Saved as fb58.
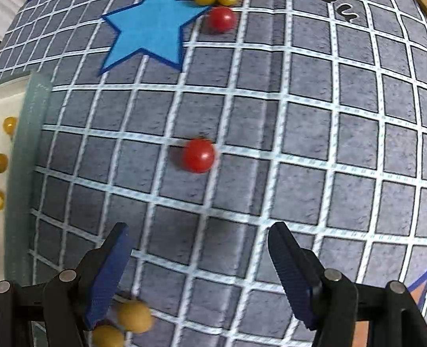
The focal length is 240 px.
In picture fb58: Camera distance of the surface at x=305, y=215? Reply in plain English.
Estimated at 15.0cm.
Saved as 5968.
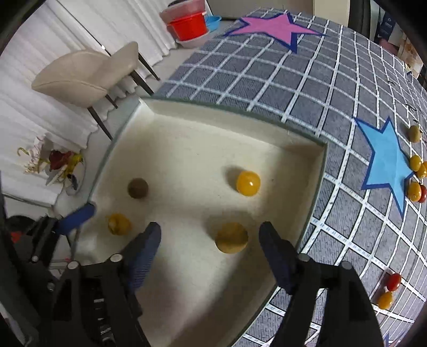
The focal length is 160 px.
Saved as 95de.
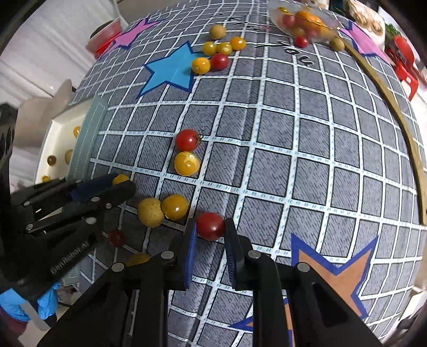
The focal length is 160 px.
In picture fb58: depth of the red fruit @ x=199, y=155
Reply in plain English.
Looks like 15.3cm.
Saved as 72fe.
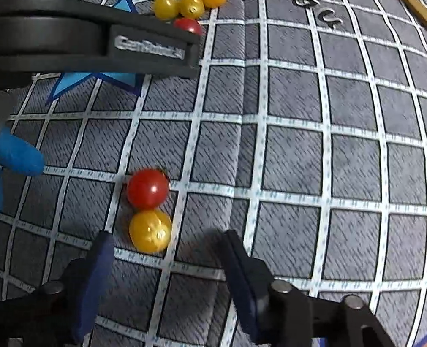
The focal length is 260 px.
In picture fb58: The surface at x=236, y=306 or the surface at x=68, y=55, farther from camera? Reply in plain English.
That would be the surface at x=68, y=55.
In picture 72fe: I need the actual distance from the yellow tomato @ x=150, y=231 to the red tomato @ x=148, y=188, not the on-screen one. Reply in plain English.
It comes to 2.2cm.
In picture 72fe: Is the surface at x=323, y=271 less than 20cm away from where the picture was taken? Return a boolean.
true
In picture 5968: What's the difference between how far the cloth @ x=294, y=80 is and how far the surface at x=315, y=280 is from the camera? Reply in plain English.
Roughly 10.8cm farther from the camera.
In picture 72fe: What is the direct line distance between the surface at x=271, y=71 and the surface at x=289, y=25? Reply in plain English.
Close to 5.1cm.
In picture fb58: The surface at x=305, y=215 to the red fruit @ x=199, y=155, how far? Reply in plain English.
Best guess: 8.0cm.
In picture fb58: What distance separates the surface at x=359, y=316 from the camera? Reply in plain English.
I'd say 6.3cm.
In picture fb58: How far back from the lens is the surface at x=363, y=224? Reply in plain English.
Around 14.2cm.
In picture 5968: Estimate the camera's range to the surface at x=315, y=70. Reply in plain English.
Roughly 15.5cm.
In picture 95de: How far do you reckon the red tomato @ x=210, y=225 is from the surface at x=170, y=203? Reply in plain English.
~4.1cm
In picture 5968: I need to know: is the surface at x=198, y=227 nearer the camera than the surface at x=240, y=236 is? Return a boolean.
false
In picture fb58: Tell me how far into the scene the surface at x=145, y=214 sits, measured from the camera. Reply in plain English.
Around 17.1cm.
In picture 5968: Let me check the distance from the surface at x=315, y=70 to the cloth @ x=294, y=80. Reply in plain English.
4.9cm or so.
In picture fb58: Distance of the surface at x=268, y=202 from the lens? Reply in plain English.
Roughly 15.5cm from the viewpoint.
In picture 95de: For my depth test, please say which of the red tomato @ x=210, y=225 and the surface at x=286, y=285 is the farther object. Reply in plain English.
I'd go with the red tomato @ x=210, y=225.
